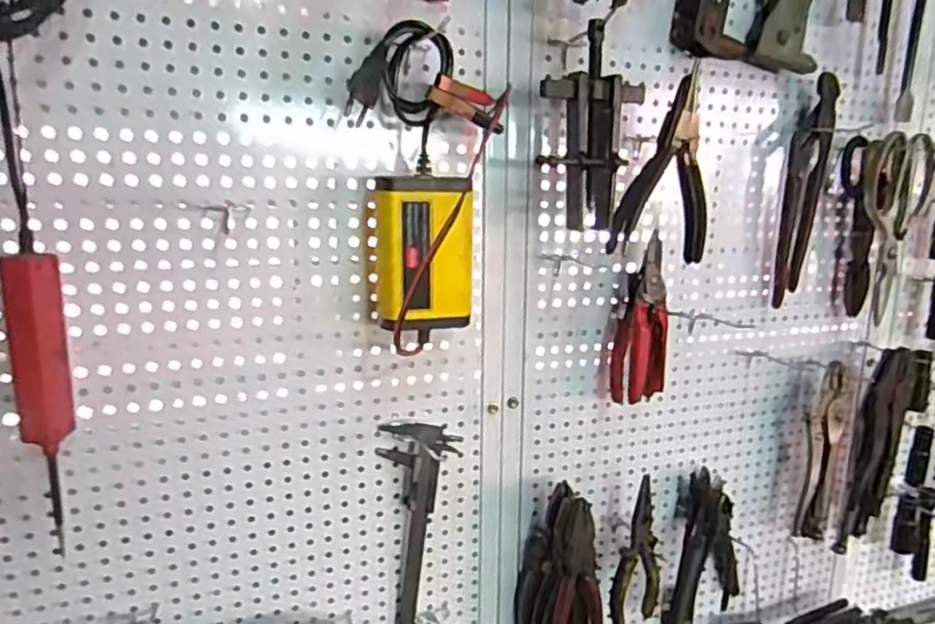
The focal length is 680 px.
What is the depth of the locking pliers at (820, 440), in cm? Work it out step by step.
Opposite edges: (835, 360), (812, 540)
Actual size across the line of sight ≈ 21.0 cm
Apparent size = √((835 − 812)² + (540 − 360)²) = 181 px
Distance from the camera = focal length × actual size ÷ apparent size = 680 × 21.0 ÷ 181 = 78.9 cm
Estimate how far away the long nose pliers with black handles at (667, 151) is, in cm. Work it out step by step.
Opposite edges: (696, 67), (608, 252)
Actual size across the line of sight ≈ 18.3 cm
Apparent size = √((696 − 608)² + (252 − 67)²) = 205 px
Distance from the camera = focal length × actual size ÷ apparent size = 680 × 18.3 ÷ 205 = 60.7 cm
